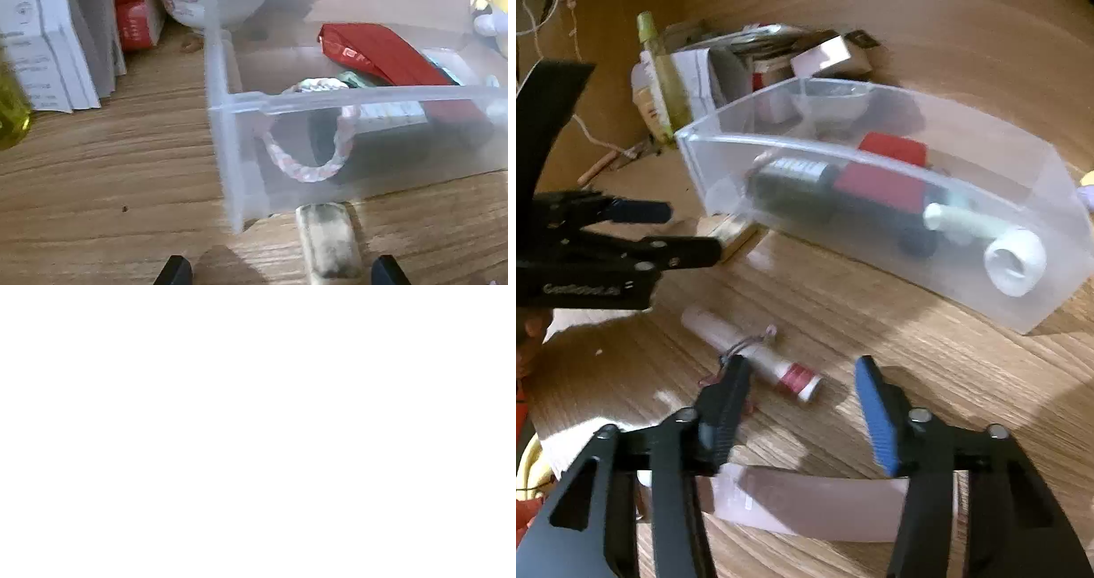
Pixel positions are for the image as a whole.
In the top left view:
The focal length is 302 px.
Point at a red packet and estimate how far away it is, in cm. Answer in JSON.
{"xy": [381, 55], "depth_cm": 18.1}
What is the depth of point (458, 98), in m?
0.10
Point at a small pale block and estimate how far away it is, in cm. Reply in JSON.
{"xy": [329, 245], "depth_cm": 13.2}
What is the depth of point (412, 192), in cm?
16.2
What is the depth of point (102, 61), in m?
0.18
